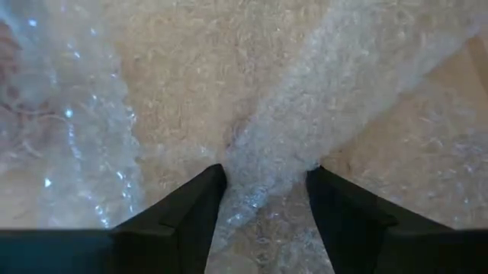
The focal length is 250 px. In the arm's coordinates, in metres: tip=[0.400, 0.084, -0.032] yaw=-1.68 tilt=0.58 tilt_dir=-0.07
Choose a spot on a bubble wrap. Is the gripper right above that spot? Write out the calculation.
Bubble wrap: pixel (70, 145)
Spot straight below the gripper: (267, 179)
Gap right in the image ~ -0.087 m
Gap up in the image ~ 0.014 m
Image right, in the arm's axes = (cos(yaw), sin(yaw)) = (cos(-1.68), sin(-1.68)) = (-0.109, -0.994)
Image up, in the arm's axes = (-sin(yaw), cos(yaw)) = (0.994, -0.109)
Move = gap right * image right + gap up * image up = -0.087 * (-0.109, -0.994) + 0.014 * (0.994, -0.109) = (0.023, 0.085) m
Goal = tip + move = (0.400, 0.084) + (0.023, 0.085) = (0.423, 0.169) m
Distance to move = sqrt(0.023**2 + 0.085**2) = 0.088 m
Lined up (within 0.02 m)? 0.088 >= 0.02, so no
